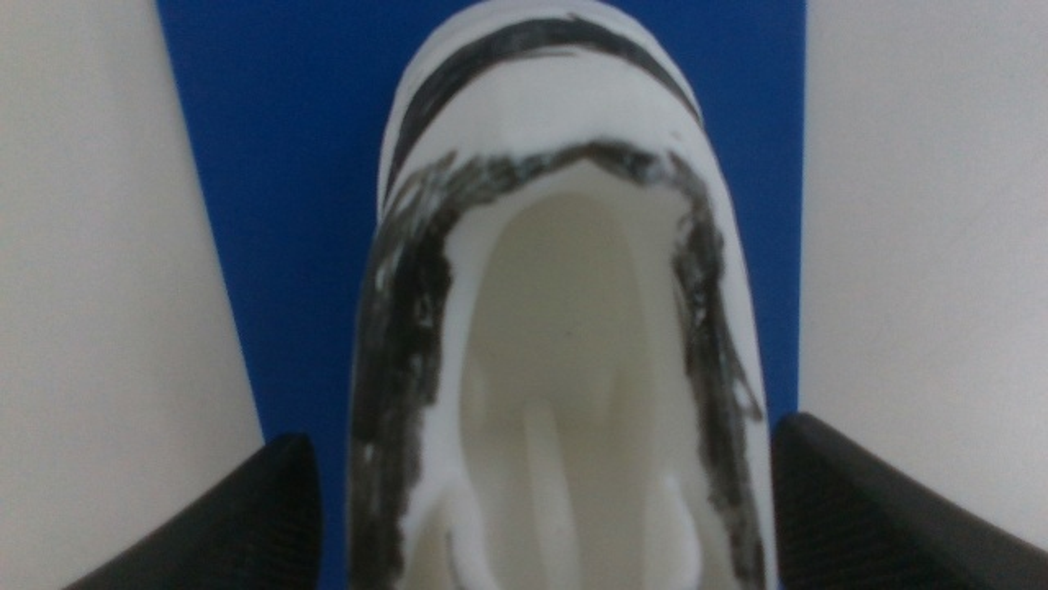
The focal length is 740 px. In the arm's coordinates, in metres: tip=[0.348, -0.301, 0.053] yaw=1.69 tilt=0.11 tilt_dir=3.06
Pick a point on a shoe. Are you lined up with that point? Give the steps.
Shoe: pixel (557, 394)
Going straight down, the gripper lands at: (538, 398)
Gap right in the image ~ 0.000 m
Gap up in the image ~ 0.026 m
Image right, in the arm's axes = (cos(yaw), sin(yaw)) = (cos(1.69), sin(1.69)) = (-0.119, 0.993)
Image up, in the arm's axes = (-sin(yaw), cos(yaw)) = (-0.993, -0.119)
Move = gap right * image right + gap up * image up = 0.000 * (-0.119, 0.993) + 0.026 * (-0.993, -0.119) = (-0.026, -0.003) m
New position = tip + move = (0.348, -0.301) + (-0.026, -0.003) = (0.322, -0.304) m
Length of the move = sqrt((-0.026)**2 + (-0.003)**2) = 0.026 m
Lined up (within 0.02 m)? 0.026 >= 0.02, so no
